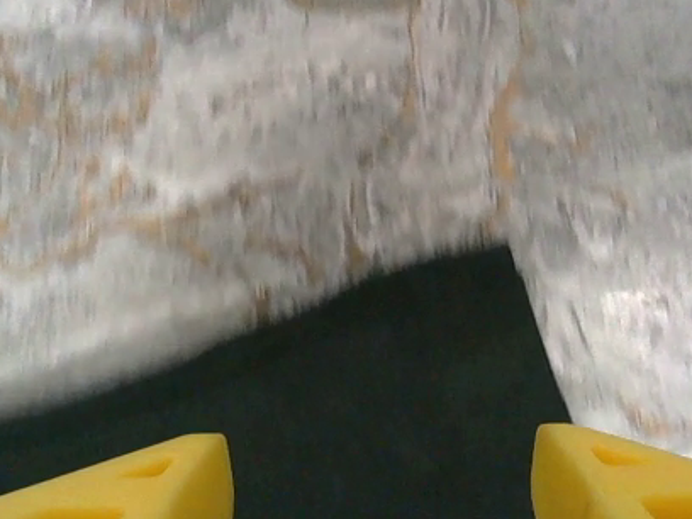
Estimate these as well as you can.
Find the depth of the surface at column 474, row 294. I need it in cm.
12.6 cm

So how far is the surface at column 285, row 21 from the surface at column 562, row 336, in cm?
7.9 cm

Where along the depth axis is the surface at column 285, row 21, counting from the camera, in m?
0.117 m

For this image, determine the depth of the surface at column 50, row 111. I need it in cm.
11.8 cm

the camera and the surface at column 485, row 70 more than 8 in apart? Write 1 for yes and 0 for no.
0

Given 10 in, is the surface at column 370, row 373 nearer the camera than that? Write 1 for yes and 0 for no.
1

